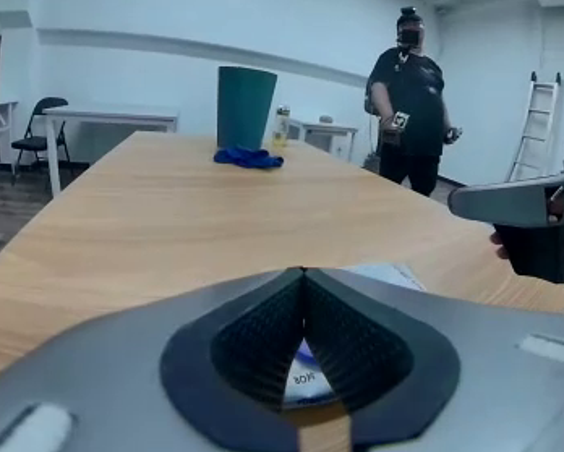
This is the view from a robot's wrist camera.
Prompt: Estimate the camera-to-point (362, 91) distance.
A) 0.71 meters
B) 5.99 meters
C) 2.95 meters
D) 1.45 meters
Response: C)

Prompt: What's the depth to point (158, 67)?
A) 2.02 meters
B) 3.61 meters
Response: A)

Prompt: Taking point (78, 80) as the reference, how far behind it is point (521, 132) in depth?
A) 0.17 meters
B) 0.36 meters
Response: B)

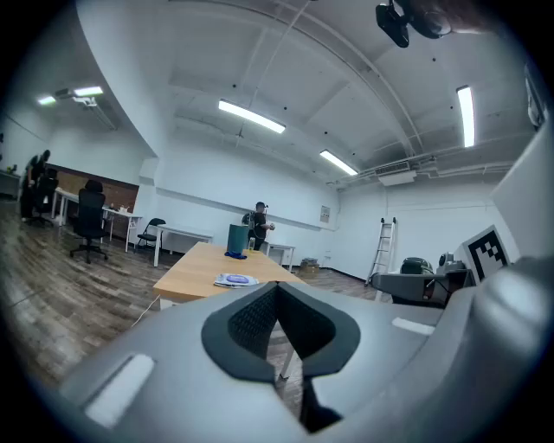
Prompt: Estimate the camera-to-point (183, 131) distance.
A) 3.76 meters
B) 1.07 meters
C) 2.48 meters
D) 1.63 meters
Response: C)

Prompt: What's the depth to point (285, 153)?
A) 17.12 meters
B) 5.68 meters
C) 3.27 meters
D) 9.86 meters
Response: C)

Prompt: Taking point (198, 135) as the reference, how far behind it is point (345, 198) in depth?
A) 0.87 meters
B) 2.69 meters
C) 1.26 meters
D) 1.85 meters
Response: D)

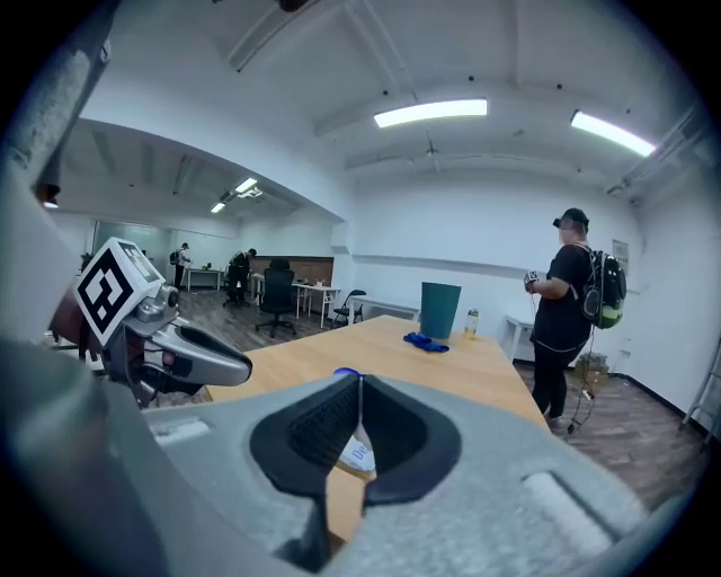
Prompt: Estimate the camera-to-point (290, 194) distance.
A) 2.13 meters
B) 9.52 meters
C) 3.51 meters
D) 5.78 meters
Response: A)

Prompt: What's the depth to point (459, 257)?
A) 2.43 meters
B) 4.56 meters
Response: A)

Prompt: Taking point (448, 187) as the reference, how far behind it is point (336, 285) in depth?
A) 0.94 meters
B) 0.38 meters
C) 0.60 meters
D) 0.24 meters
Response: A)

